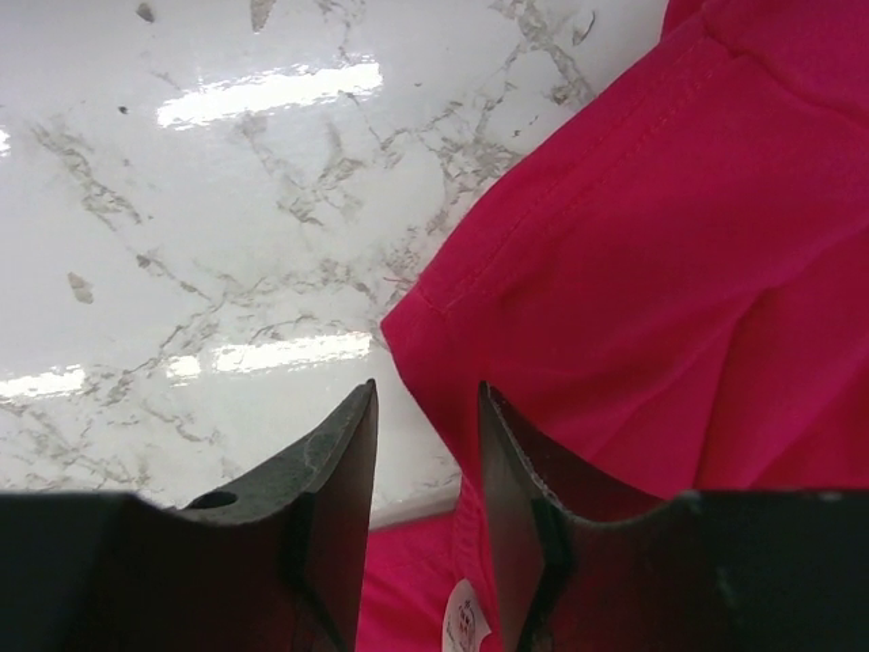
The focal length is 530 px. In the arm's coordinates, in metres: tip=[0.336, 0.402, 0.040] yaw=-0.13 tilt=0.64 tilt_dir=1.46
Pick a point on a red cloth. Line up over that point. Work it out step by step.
Red cloth: at (656, 285)
Going straight down, the gripper lands at: (425, 398)
Offset right in the picture ≈ 0.063 m
Offset up in the picture ≈ 0.031 m
Picture right, in the arm's axes = (cos(yaw), sin(yaw)) = (cos(-0.13), sin(-0.13)) = (0.992, -0.130)
Picture up, in the arm's axes = (-sin(yaw), cos(yaw)) = (0.130, 0.992)
Move = offset right × picture right + offset up × picture up = 0.063 × (0.992, -0.130) + 0.031 × (0.130, 0.992) = (0.067, 0.023) m
Goal = tip + move = (0.336, 0.402) + (0.067, 0.023) = (0.403, 0.425) m
Distance to move = √(0.067² + 0.023²) = 0.071 m
Lined up before the move (within 0.02 m)? 0.071 ≥ 0.02, so no
